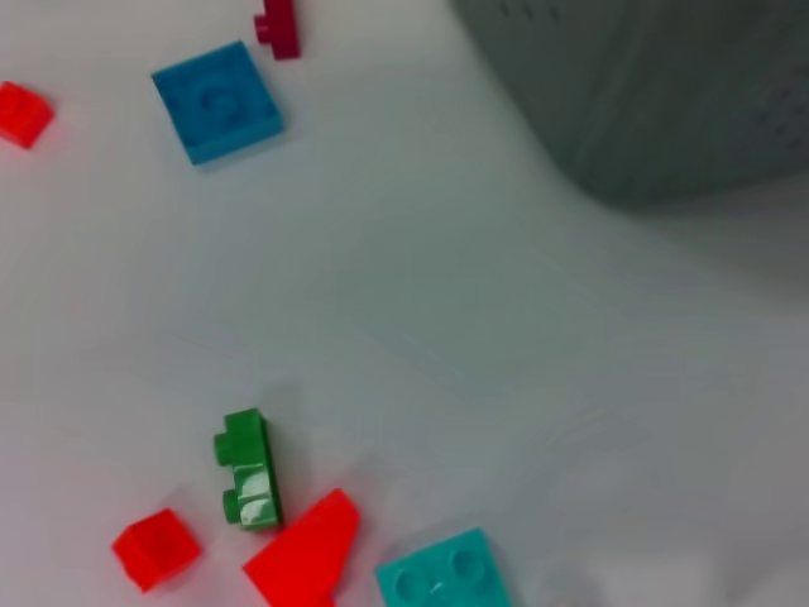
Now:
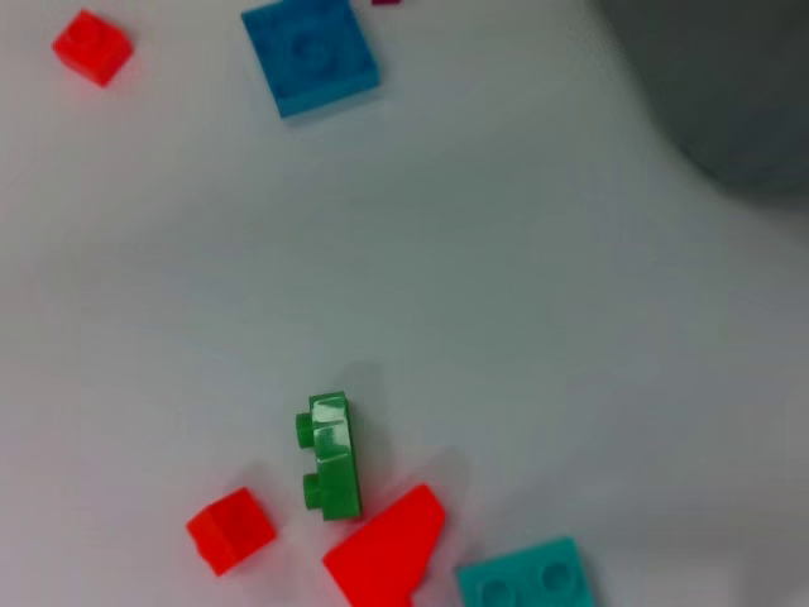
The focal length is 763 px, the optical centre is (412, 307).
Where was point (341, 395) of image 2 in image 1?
[255, 412]
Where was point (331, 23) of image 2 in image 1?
[235, 77]
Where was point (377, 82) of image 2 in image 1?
[282, 127]
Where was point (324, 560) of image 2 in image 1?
[244, 568]
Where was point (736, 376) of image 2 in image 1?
[626, 369]
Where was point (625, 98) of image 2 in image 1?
[509, 127]
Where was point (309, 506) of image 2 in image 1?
[229, 521]
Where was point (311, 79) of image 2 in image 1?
[218, 127]
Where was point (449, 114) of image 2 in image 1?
[350, 151]
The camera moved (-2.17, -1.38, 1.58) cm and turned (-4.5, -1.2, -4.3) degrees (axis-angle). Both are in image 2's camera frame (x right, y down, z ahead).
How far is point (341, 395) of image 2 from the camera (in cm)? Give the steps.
In image 1: (255, 412)
Lens distortion: small
Corrected for the turn = (255, 412) rotated by (4.5, 1.2, 4.3) degrees = (268, 340)
Disparity in x = 268 - 341 = -73 px
Pixels from centre = 268 - 412 = -144 px
Depth = (focal length · move right - pixels from centre · move ahead) / disparity = (763 · (-2.17) - (-144) · 1.58) / (-73) = (-1655.71 - (-227.52)) / (-73) = -1428.19 / (-73) = 19.6 cm
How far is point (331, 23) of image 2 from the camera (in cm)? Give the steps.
In image 1: (235, 77)
Lens distortion: small
Corrected for the turn = (235, 77) rotated by (4.5, 1.2, 4.3) degrees = (267, -1)
Disparity in x = 267 - 331 = -64 px
Pixels from centre = 267 - 412 = -145 px
Depth = (focal length · move right - pixels from centre · move ahead) / disparity = (763 · (-2.17) - (-145) · 1.58) / (-64) = (-1655.71 - (-229.1)) / (-64) = -1426.61 / (-64) = 22.3 cm
